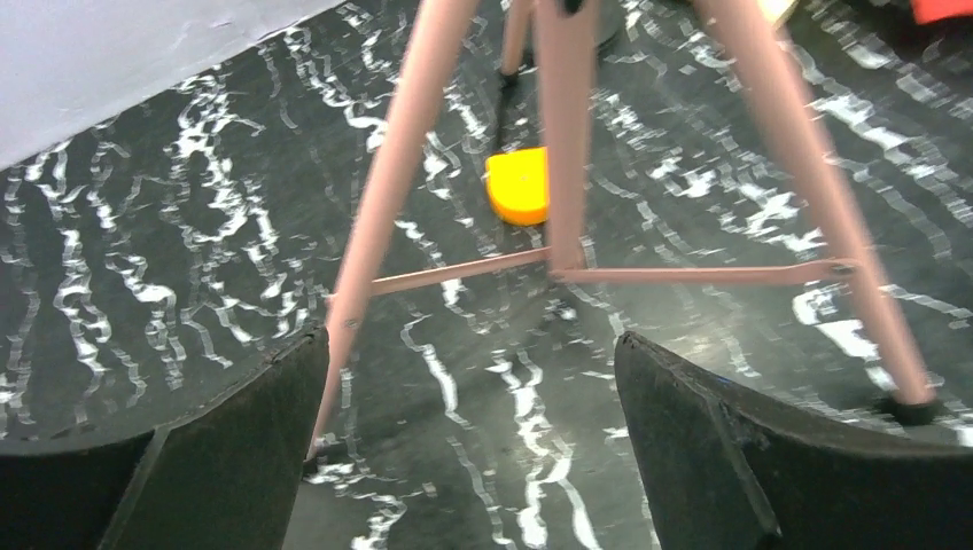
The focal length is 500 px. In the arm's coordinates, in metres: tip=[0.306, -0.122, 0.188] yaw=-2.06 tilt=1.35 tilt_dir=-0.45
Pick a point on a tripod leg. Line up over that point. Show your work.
Tripod leg: at (434, 23)
Where the gripper would land: (513, 437)
Gap right in the picture ≈ -0.002 m
Gap up in the picture ≈ 0.069 m
Picture right, in the arm's axes = (cos(yaw), sin(yaw)) = (cos(-2.06), sin(-2.06)) = (-0.470, -0.883)
Picture up, in the arm's axes = (-sin(yaw), cos(yaw)) = (0.883, -0.470)
Move = gap right × picture right + gap up × picture up = -0.002 × (-0.470, -0.883) + 0.069 × (0.883, -0.470) = (0.062, -0.031) m
Goal = tip + move = (0.306, -0.122) + (0.062, -0.031) = (0.368, -0.153) m
Distance to move = √(0.062² + (-0.031)²) = 0.069 m
Lined up already (within 0.02 m)? 0.069 ≥ 0.02, so no
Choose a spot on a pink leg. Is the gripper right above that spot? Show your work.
Pink leg: at (566, 48)
Where the gripper would land: (513, 437)
Gap right in the picture ≈ 0.036 m
Gap up in the picture ≈ 0.095 m
Picture right, in the arm's axes = (cos(yaw), sin(yaw)) = (cos(-2.06), sin(-2.06)) = (-0.470, -0.883)
Picture up, in the arm's axes = (-sin(yaw), cos(yaw)) = (0.883, -0.470)
Move = gap right × picture right + gap up × picture up = 0.036 × (-0.470, -0.883) + 0.095 × (0.883, -0.470) = (0.067, -0.076) m
Goal = tip + move = (0.306, -0.122) + (0.067, -0.076) = (0.373, -0.198) m
Distance to move = √(0.067² + (-0.076)²) = 0.101 m
Lined up (within 0.02 m)? 0.101 ≥ 0.02, so no
